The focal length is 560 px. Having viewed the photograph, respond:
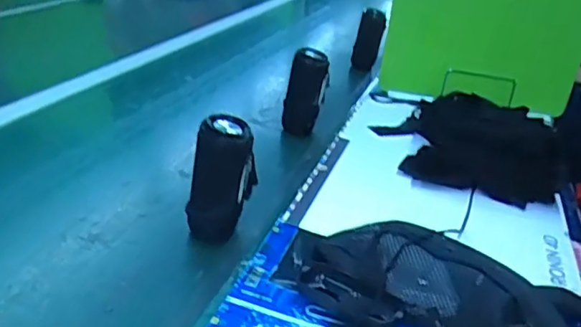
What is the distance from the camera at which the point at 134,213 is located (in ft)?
2.291

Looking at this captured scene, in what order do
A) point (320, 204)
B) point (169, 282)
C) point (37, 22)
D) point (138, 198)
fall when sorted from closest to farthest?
point (169, 282) < point (138, 198) < point (320, 204) < point (37, 22)

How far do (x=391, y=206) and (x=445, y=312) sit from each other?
35.8 cm

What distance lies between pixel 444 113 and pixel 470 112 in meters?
0.052

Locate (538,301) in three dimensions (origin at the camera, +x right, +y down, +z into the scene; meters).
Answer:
(0.249, 0.139, 0.561)

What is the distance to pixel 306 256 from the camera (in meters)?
0.636

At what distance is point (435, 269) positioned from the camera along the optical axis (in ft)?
1.842

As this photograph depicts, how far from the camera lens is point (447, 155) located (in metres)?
0.850

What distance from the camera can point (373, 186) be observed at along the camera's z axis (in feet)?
2.884

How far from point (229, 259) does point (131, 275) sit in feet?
0.405

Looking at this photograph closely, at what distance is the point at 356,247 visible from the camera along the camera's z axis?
63.4 centimetres

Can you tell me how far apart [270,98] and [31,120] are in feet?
1.484

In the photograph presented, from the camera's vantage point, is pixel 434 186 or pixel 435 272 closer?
pixel 435 272

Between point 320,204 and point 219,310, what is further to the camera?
point 320,204

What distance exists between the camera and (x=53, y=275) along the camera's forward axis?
58.1 cm

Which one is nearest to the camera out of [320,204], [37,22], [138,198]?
[138,198]

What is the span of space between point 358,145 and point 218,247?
1.193ft

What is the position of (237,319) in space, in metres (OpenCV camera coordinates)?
(-0.052, 0.154, 0.549)

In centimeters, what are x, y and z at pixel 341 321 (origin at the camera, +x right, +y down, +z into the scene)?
(5.0, 15.7, 55.5)

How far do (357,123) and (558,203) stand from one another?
0.357 m

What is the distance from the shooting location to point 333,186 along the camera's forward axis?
90.2 cm

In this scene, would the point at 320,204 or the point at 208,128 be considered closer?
the point at 208,128

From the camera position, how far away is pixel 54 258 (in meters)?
0.607
